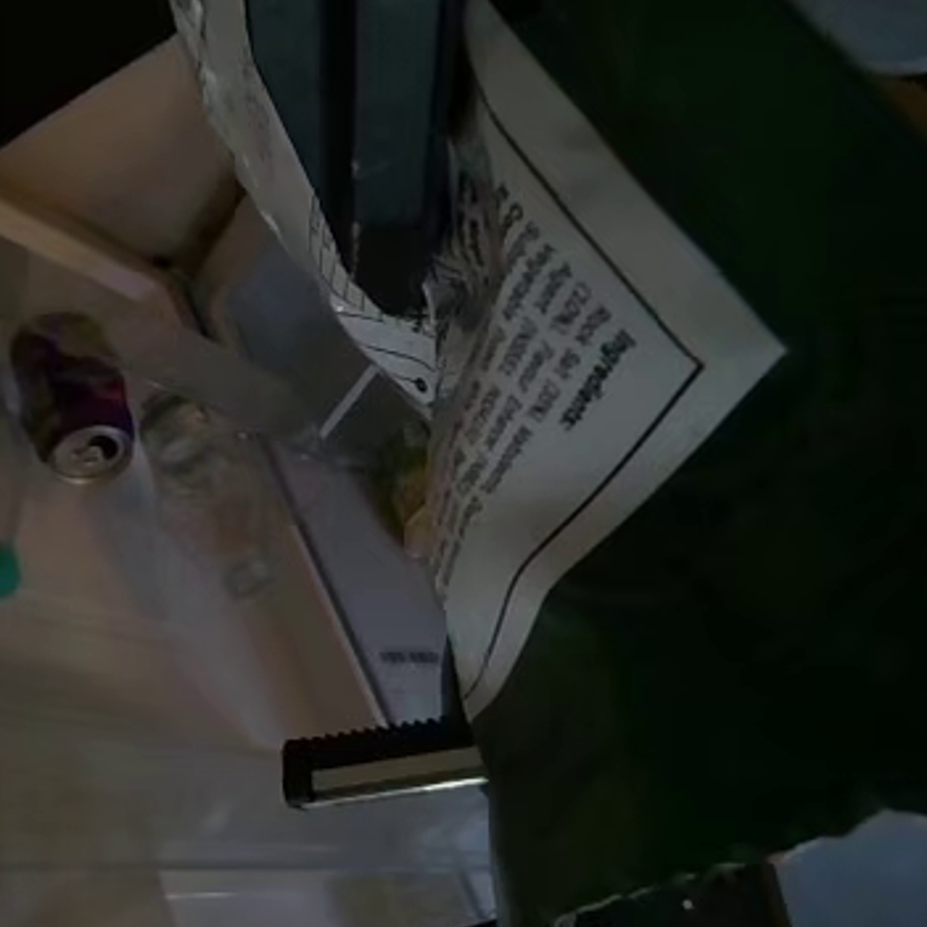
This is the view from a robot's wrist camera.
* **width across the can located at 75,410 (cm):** 6.7
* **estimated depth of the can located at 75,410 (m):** 0.640
